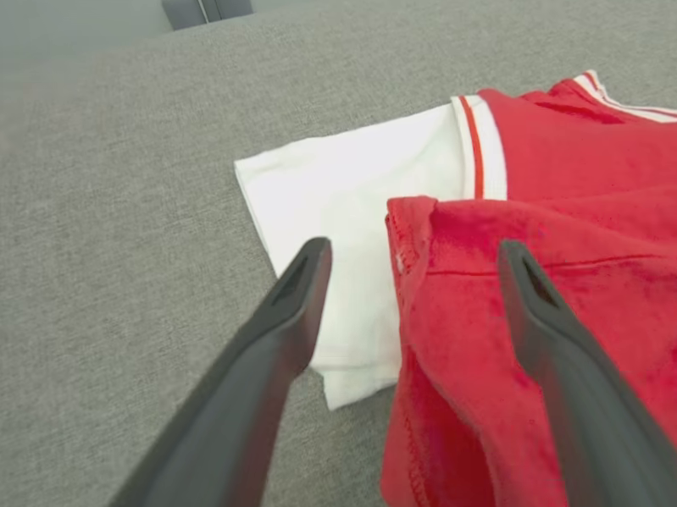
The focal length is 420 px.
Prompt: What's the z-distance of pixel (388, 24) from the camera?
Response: 26.6 centimeters.

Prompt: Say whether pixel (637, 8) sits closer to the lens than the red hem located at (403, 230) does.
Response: No.

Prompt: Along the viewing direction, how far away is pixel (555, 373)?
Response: 6.8 centimeters.

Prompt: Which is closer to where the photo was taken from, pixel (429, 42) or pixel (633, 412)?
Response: Pixel (633, 412).

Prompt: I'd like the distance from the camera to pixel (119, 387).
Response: 16.4 centimeters.

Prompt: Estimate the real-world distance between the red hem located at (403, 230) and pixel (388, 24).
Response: 19.6 centimeters.

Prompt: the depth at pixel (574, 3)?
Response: 26.9 centimeters.

